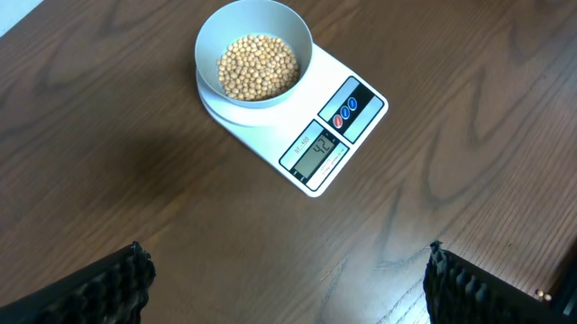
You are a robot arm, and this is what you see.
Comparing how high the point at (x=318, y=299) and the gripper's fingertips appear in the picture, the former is lower.
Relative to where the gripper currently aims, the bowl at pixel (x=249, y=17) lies 0.045 metres left and 0.074 metres up.
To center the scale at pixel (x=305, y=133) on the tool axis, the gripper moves 0.018 metres right and 0.049 metres down.
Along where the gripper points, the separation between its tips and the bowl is 0.291 metres.
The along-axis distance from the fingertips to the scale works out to 0.251 metres.
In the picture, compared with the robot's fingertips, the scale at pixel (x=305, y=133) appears higher.
